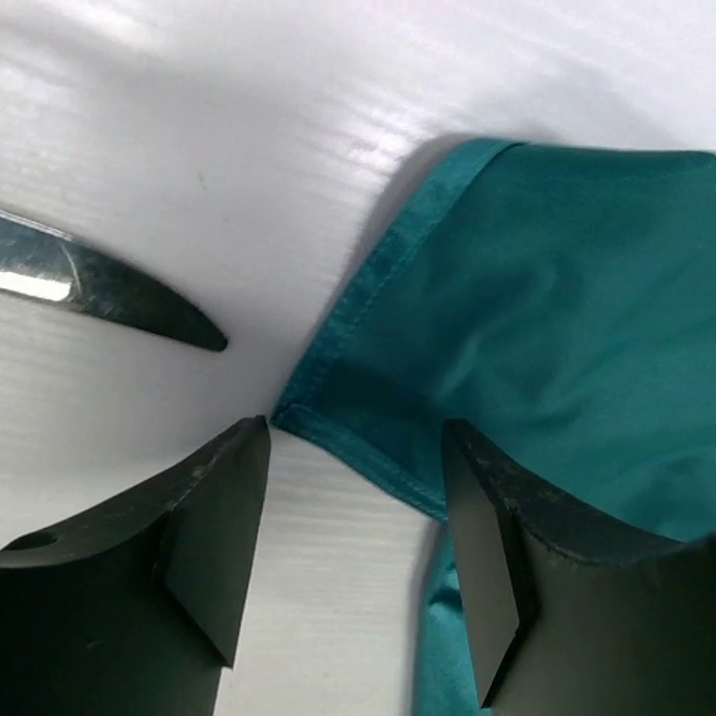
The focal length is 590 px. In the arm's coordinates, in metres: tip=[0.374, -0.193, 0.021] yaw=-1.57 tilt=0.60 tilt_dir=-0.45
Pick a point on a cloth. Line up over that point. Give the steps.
Cloth: pixel (627, 320)
Spot straight below the gripper: (344, 416)
Error right in the image ≈ 0.082 m
Error up in the image ≈ 0.021 m
Image right, in the arm's axes = (cos(yaw), sin(yaw)) = (cos(-1.57), sin(-1.57)) = (0.001, -1.000)
Image up, in the arm's axes = (-sin(yaw), cos(yaw)) = (1.000, 0.001)
Move = error right · image right + error up · image up = 0.082 · (0.001, -1.000) + 0.021 · (1.000, 0.001) = (0.021, -0.082) m
New position = tip + move = (0.374, -0.193) + (0.021, -0.082) = (0.395, -0.275) m
Length of the move = √(0.021² + (-0.082)²) = 0.085 m
Already lined up (within 0.02 m)? 0.085 ≥ 0.02, so no
